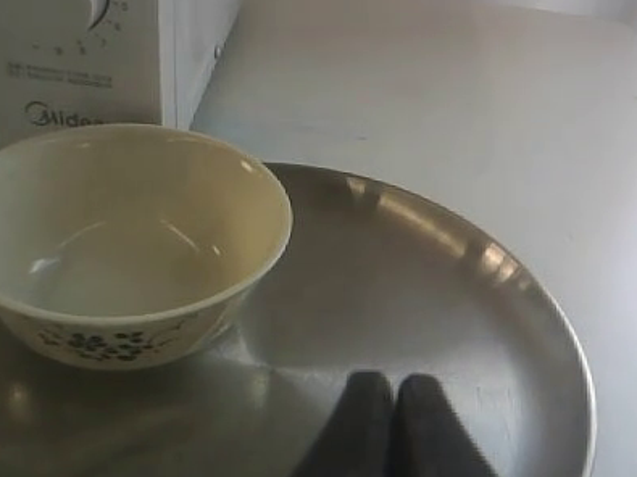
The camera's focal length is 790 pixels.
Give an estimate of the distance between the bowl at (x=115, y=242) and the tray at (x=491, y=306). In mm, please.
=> About 180 mm
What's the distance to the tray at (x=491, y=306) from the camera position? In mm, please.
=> About 374 mm
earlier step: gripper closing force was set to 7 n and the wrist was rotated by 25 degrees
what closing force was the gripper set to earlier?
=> 7 n
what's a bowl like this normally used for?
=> holding food or soup
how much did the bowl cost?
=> i can't tell the bowl's price from the photo.
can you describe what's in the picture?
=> a cream bowl with a dark floral pattern sits in a round, shiny metal tray on a pale surface, with part of a white midea appliance behind it and dark gripper tips at the bottom.
